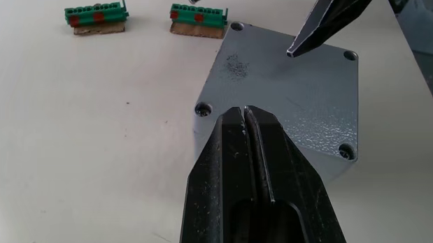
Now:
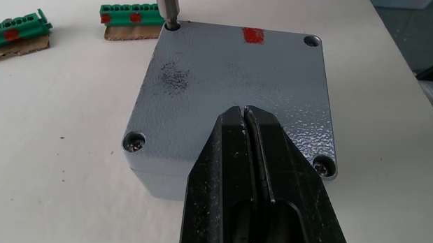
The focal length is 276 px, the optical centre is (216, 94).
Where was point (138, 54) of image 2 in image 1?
[196, 48]
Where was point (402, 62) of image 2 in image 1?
[429, 91]
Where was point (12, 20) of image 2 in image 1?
[101, 5]
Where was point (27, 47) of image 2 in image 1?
[107, 28]
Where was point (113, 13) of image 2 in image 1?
[181, 11]
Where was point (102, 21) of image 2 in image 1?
[171, 17]
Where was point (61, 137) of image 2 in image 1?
[127, 103]
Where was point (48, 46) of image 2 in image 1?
[123, 30]
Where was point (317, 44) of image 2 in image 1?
[354, 58]
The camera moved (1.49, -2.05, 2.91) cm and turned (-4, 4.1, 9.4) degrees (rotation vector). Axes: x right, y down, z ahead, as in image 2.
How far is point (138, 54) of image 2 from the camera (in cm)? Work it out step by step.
Match in image 1: (196, 48)
Lens distortion: small
Corrected for the turn = (196, 48) rotated by (4, -4.1, -9.4) degrees = (167, 33)
Disparity in x = 167 − 138 = 29 px
Pixels from centre = 167 − 216 = -49 px
Depth = (focal length × move right − pixels from centre × move ahead) / disparity = (276 × 1.49 − (-49) × 2.91) / 29 = (411.24 − (-142.59)) / 29 = 553.83 / 29 = 19.1 cm
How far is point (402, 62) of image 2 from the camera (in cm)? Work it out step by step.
Match in image 1: (429, 91)
Lens distortion: small
Corrected for the turn = (429, 91) rotated by (4, -4.1, -9.4) degrees = (396, 41)
Disparity in y = 41 − 62 = -21 px
Pixels from centre = 41 − 94 = -53 px
Depth = (focal length × move down − pixels from centre × move ahead) / disparity = (276 × (-2.05) − (-53) × 2.91) / (-21) = (-565.8 − (-154.23)) / (-21) = -411.57 / (-21) = 19.6 cm
